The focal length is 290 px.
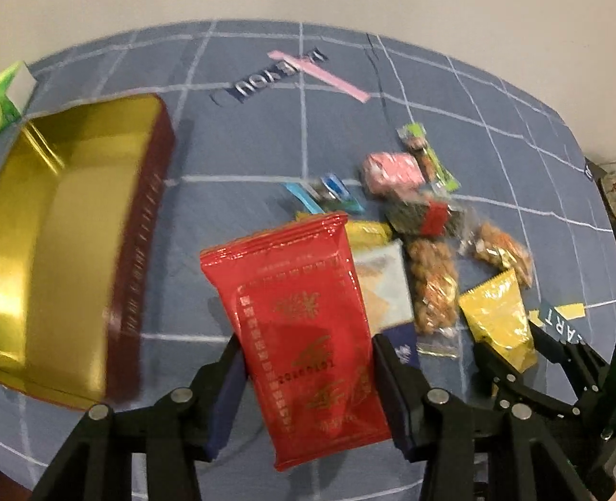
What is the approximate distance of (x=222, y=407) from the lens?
0.075 m

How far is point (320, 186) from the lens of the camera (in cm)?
21.1

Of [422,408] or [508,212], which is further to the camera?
[508,212]

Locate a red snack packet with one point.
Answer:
[300,327]

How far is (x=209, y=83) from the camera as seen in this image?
26.6 cm

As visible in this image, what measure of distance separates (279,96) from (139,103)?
13.9 cm

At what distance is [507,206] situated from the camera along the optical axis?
272 mm

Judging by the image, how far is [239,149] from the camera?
0.240m

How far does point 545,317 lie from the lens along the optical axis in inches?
9.12

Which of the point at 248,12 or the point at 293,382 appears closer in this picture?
the point at 293,382

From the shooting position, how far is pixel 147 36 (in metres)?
0.293

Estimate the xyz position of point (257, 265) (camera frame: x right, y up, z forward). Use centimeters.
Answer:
(-1.8, -0.5, 10.5)

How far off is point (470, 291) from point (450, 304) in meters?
0.036

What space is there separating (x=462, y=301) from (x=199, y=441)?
220mm

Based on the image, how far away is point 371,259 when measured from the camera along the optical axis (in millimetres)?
179

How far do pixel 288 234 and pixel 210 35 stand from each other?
1.199 feet

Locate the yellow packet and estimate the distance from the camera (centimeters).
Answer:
(496, 318), 20.4 centimeters

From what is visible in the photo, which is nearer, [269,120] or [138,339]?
[138,339]

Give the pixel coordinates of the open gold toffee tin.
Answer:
(138, 236)

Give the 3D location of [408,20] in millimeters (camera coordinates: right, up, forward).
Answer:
(152, 354, 327)
